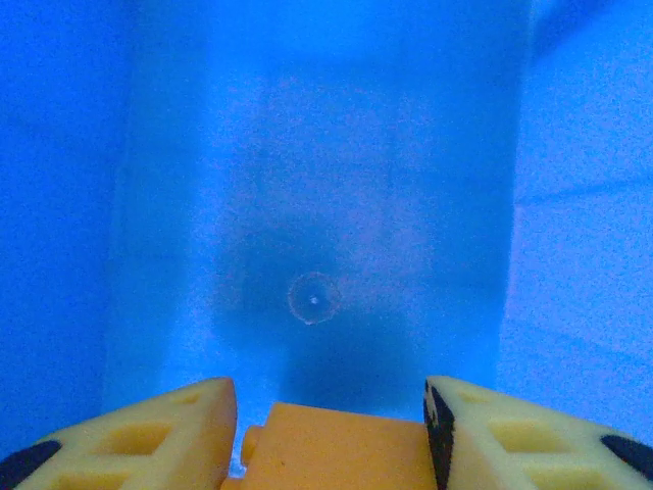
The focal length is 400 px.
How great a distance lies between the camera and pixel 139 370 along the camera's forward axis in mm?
124

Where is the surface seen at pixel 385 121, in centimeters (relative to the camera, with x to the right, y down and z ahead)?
(2.0, -4.0, 12.9)

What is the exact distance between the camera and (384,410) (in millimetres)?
129

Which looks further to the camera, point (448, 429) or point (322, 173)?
point (322, 173)

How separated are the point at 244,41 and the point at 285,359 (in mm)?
101

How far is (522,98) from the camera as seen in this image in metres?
0.13

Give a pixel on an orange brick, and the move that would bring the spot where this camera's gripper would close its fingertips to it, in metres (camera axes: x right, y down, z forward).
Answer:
(336,451), offset (0.001, 0.007, -0.011)

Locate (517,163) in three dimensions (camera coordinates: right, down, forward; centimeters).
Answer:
(6.5, -2.7, 13.1)

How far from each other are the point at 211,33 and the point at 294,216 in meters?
0.06

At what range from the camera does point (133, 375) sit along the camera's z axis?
4.86 inches

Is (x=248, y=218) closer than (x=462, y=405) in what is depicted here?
No

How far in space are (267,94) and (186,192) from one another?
0.131ft

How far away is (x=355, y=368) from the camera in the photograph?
12.8 centimetres

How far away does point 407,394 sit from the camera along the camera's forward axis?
0.13 m

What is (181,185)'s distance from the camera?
124mm

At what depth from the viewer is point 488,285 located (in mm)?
131

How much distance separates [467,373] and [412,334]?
2.3 centimetres
